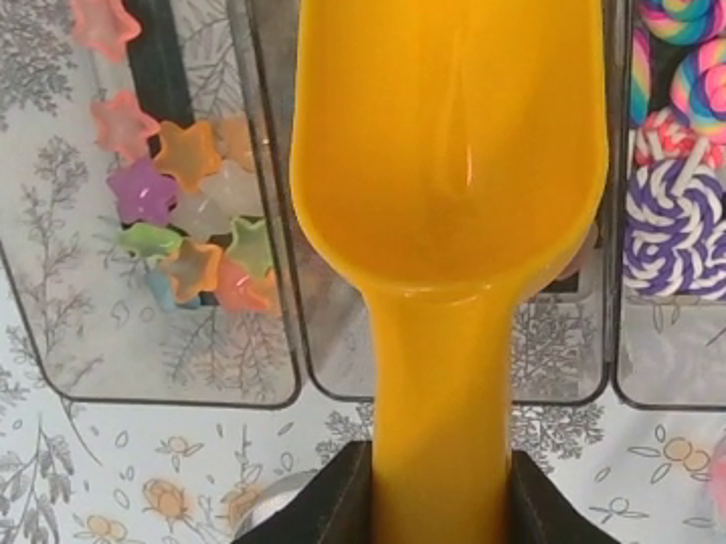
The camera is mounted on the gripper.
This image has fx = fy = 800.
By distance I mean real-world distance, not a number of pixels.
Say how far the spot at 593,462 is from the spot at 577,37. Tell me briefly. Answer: roughly 16.9cm
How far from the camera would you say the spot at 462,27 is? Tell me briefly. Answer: Somewhere near 15.1cm.
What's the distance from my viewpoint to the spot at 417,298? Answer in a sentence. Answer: The depth is 12.2cm.
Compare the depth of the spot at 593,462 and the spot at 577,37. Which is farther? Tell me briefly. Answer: The spot at 593,462, I'd say.
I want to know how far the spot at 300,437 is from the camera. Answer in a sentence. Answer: I'd estimate 29.5cm.
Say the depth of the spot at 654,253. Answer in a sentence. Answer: Its depth is about 22.8cm.
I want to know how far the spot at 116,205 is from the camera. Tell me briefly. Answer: Around 27.6cm.
